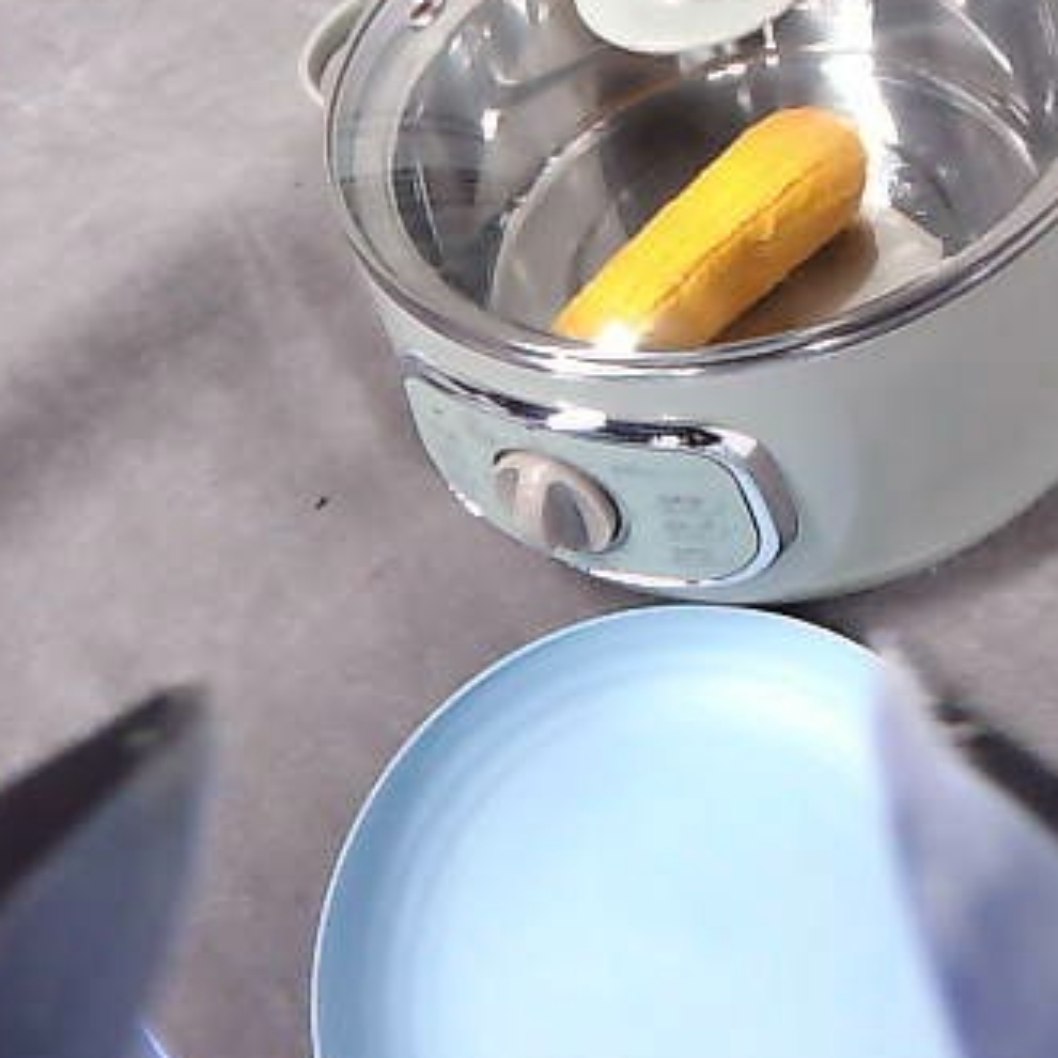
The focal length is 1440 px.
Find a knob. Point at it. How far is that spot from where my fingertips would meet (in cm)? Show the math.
Where the fingertips would meet: at (550, 713), depth ≈ 13.4 cm
Knob: at (559, 504), depth ≈ 39.9 cm
Ahead = object depth - fingertip depth = 39.9 - 13.4 = 26.5 cm
Right of the fingertips ≈ 0.2 cm
Down from the fingertips ≈ -0.6 cm
Total distance = sqrt(ahead^2 + right^2 + down^2) = sqrt(26.5^2 + 0.2^2 + (-0.6)^2) = 26.5 cm
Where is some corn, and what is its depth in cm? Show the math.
Pixel: (777, 197)
Edges: (676, 198), (762, 294)
Size in the image = sqrt((762 - 676)^2 + (294 - 198)^2) = 129 px
True size ≈ 4.1 cm
Distance = focal length * true size / size in the image = 1440 * 4.1 / 129 = 45.8 cm
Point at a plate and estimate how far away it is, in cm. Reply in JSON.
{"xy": [613, 880], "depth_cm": 41.9}
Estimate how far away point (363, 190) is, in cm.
43.7
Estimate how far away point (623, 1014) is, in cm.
39.6
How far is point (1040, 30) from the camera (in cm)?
42.7
